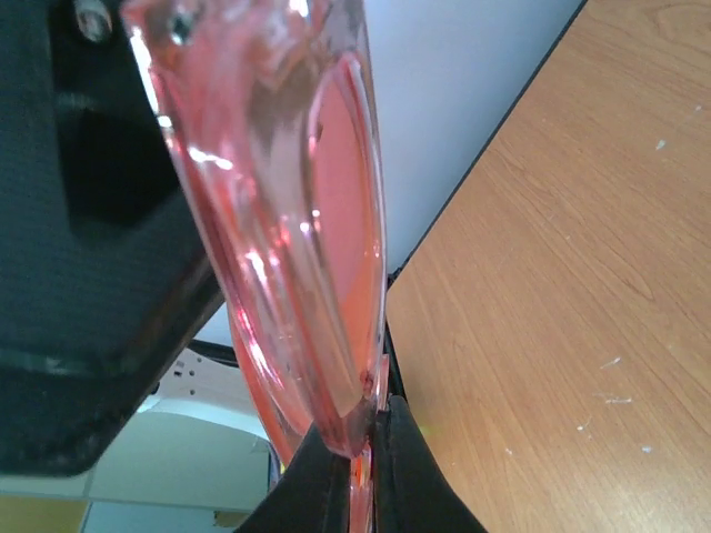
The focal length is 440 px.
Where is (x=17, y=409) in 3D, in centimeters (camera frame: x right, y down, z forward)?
(-4.7, 2.0, 6.0)

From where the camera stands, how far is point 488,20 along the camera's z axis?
0.553 m

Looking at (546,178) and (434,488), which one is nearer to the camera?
(434,488)

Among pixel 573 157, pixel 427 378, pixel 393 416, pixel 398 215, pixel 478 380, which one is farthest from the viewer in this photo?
pixel 398 215

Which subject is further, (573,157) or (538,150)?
(538,150)

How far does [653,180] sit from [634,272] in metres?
0.079

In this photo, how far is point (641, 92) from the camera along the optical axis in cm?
38.9

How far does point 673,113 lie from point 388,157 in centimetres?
37.6

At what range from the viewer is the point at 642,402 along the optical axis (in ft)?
1.037

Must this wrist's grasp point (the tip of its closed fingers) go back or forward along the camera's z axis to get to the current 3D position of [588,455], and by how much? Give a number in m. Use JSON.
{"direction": "forward", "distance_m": 0.246}

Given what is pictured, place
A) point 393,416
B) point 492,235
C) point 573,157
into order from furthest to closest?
point 492,235
point 573,157
point 393,416

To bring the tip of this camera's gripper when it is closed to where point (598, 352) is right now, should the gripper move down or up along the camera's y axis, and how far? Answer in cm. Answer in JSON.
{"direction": "down", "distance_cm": 4.1}

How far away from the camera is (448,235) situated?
2.016 ft

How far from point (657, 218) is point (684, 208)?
0.067ft

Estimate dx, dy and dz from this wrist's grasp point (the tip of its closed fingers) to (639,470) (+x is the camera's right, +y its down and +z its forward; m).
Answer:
(0.201, 0.114, 0.210)

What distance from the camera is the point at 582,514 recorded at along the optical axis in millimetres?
332

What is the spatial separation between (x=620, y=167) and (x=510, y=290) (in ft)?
0.522

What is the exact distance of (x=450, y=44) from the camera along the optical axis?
1.861 feet

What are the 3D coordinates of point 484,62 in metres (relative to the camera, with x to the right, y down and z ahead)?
(0.176, -0.273, 0.585)

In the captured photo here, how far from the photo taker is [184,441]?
2.379 m

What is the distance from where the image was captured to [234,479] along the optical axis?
2.623 metres

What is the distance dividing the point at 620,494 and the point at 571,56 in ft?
1.447

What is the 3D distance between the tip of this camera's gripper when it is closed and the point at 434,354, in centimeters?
48.6

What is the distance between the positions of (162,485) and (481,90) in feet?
9.348

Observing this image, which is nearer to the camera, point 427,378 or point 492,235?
point 492,235

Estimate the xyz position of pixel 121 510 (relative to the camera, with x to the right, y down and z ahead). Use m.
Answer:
(-1.331, 1.401, 2.448)

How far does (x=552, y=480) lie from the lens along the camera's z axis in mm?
364
